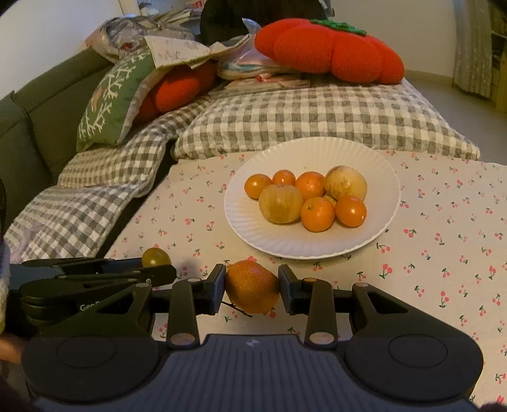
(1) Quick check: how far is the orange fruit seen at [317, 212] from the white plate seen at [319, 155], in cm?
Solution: 12.8 centimetres
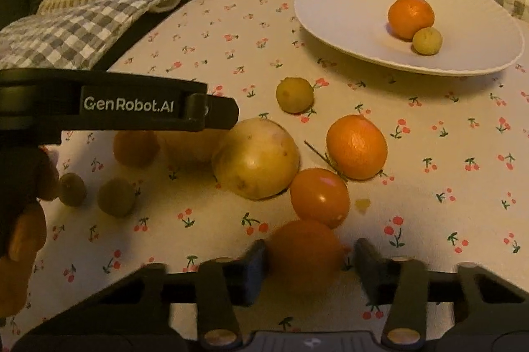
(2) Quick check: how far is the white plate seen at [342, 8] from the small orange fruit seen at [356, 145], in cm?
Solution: 18.1 centimetres
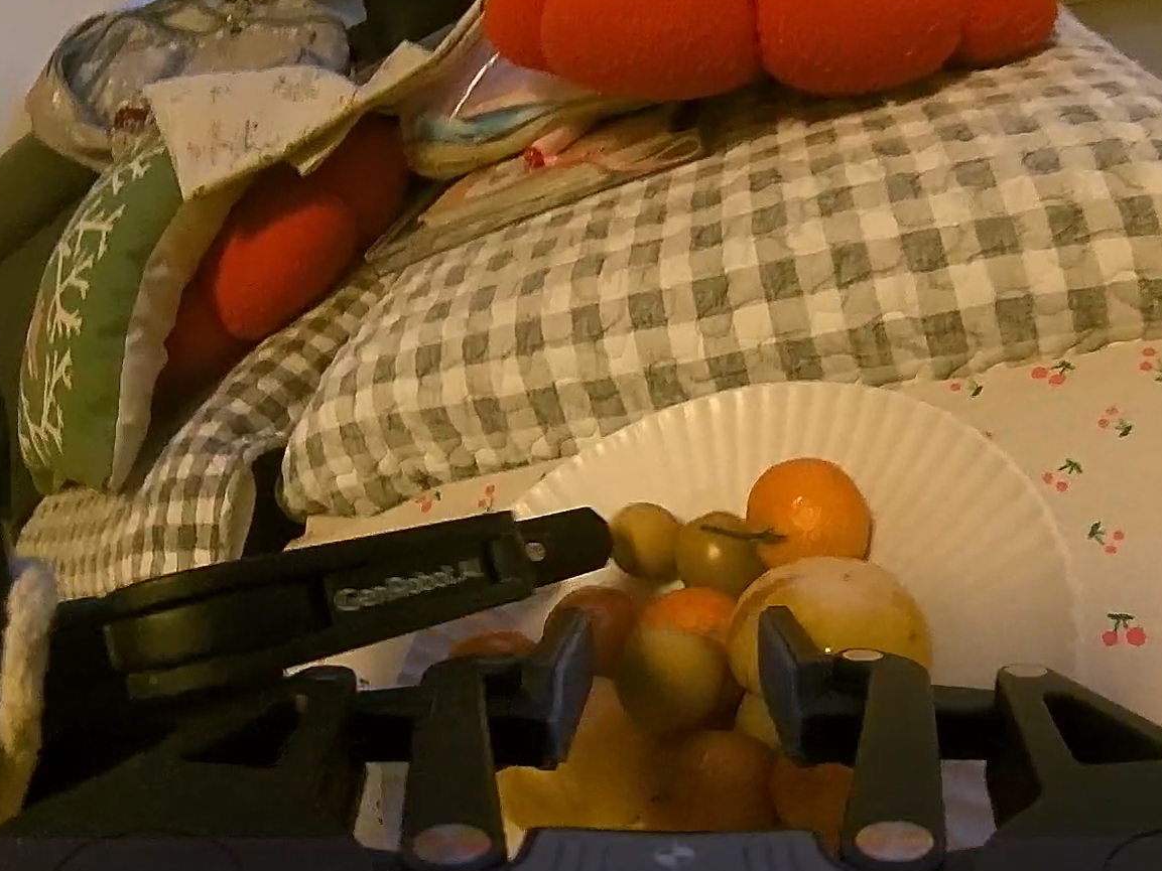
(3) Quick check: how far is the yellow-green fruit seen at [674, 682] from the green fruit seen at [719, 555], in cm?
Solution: 5.3 centimetres
